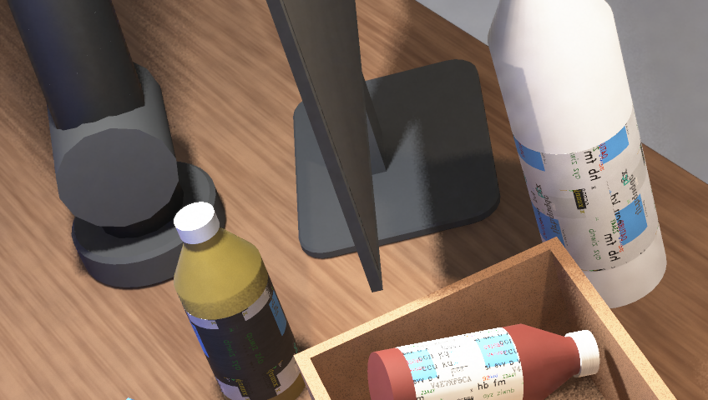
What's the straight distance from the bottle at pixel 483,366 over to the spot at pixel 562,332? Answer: Straight-line distance, the bottle at pixel 483,366 to the spot at pixel 562,332: 0.5 feet.
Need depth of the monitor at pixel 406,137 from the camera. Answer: Along the camera's viewing axis, the monitor at pixel 406,137 is 5.3 feet out.
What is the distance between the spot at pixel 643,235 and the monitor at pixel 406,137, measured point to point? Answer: The distance of the spot at pixel 643,235 from the monitor at pixel 406,137 is about 1.0 feet.
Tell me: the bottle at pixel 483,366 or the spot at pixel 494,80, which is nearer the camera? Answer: For the bottle at pixel 483,366 versus the spot at pixel 494,80, closer to the camera is the bottle at pixel 483,366.
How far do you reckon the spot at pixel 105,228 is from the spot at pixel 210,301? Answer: As the crow flies, the spot at pixel 105,228 to the spot at pixel 210,301 is 0.9 feet.
